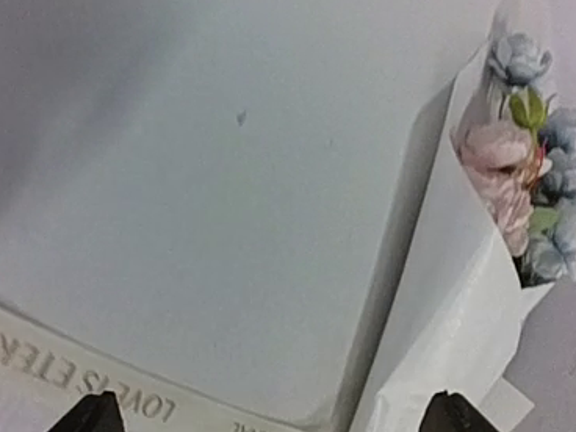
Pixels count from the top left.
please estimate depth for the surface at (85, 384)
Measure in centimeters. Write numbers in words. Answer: seventeen centimetres
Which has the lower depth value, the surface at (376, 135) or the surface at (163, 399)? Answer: the surface at (163, 399)
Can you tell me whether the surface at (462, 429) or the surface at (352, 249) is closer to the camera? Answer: the surface at (462, 429)
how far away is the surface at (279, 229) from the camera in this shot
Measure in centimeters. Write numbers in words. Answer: twenty-three centimetres
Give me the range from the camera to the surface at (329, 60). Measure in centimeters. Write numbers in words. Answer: twenty-three centimetres
